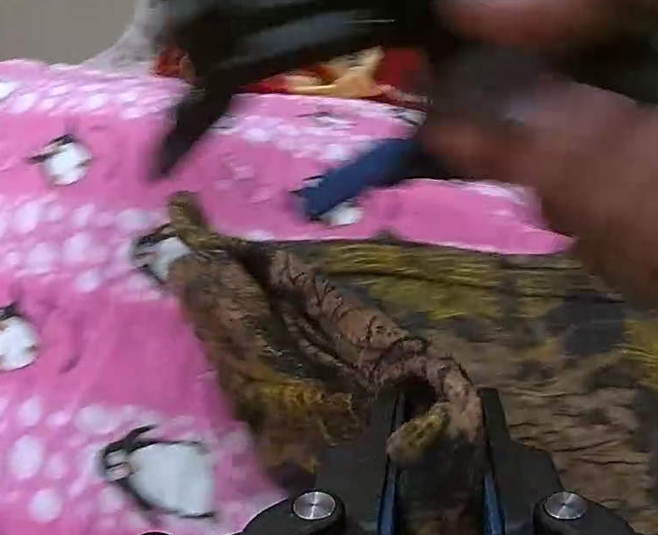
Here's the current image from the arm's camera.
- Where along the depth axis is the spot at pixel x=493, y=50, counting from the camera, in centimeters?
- Estimated at 9.9 centimeters.
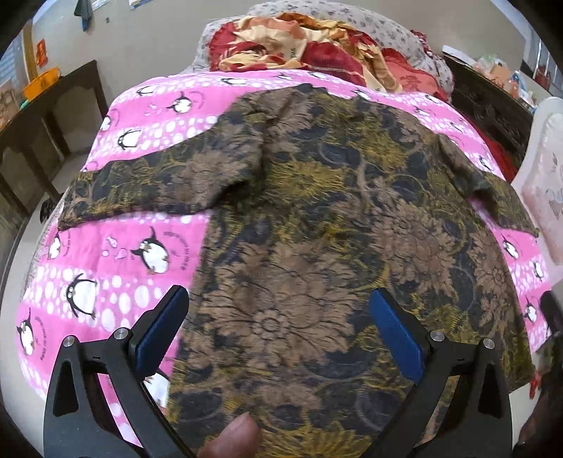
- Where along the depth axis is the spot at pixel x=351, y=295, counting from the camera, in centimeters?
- Estimated at 18.8 centimeters.
